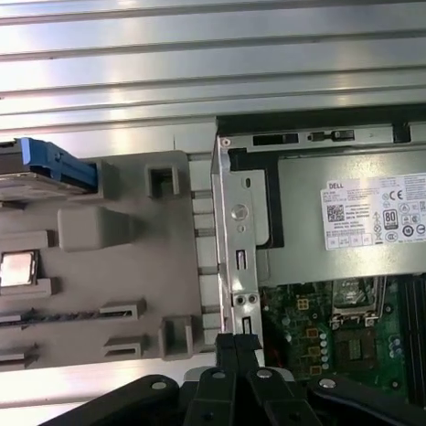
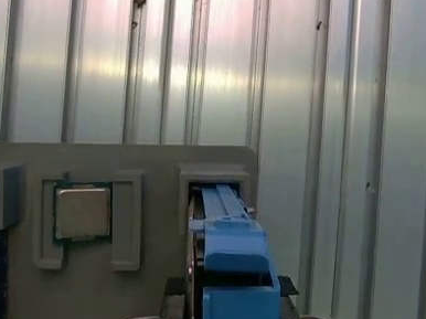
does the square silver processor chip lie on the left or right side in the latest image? left
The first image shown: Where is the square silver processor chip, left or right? left
